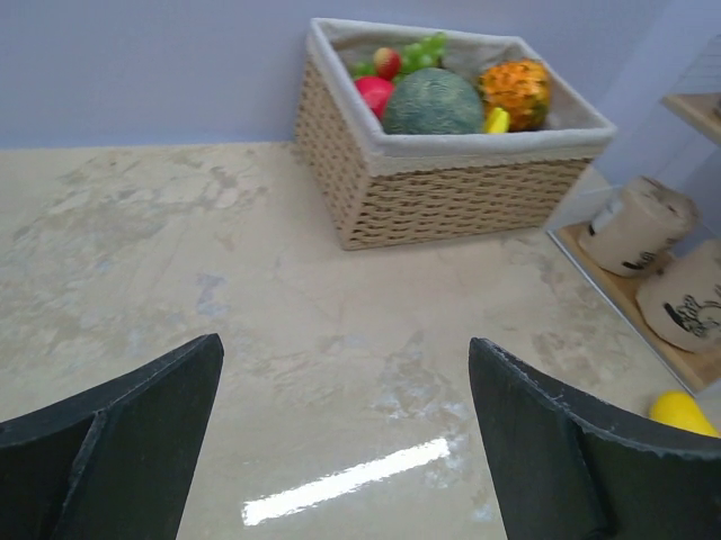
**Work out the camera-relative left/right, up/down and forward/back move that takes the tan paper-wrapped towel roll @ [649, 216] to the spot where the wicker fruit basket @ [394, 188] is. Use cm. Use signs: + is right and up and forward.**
-34.1, 2.2, -7.2

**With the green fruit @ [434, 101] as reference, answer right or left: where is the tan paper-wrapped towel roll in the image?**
right

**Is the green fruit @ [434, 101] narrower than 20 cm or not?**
Yes.

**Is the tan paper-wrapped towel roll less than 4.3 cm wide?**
No.

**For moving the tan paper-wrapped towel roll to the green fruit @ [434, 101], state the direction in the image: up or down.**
up

